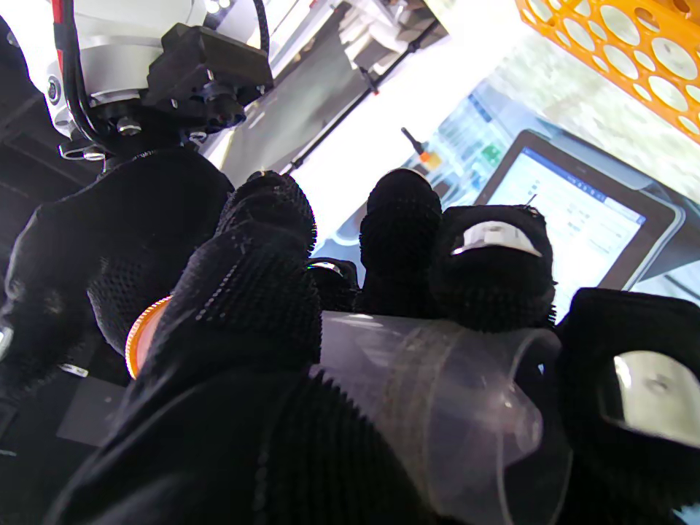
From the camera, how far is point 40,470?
2007 mm

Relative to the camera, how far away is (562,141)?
79.6cm

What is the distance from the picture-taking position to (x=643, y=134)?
1.399 ft

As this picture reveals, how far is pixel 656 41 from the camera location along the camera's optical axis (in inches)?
7.63

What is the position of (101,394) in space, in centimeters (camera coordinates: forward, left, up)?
(241.0, 140.4, -75.0)

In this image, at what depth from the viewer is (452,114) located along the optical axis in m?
1.044

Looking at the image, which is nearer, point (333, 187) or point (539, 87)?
point (539, 87)

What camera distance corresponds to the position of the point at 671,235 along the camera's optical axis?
23.22 inches

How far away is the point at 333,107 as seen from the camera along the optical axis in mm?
1648

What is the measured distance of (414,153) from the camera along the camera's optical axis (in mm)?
1095

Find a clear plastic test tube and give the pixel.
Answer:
[437, 409]

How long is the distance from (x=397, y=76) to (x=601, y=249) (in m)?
1.016

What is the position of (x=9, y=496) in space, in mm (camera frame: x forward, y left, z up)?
(1879, 1485, -1030)

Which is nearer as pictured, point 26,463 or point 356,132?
point 356,132

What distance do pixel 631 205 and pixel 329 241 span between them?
0.790 meters

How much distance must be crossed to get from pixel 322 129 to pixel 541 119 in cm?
93.3

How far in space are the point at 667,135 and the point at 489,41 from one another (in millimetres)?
367

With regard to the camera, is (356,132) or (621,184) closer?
(621,184)
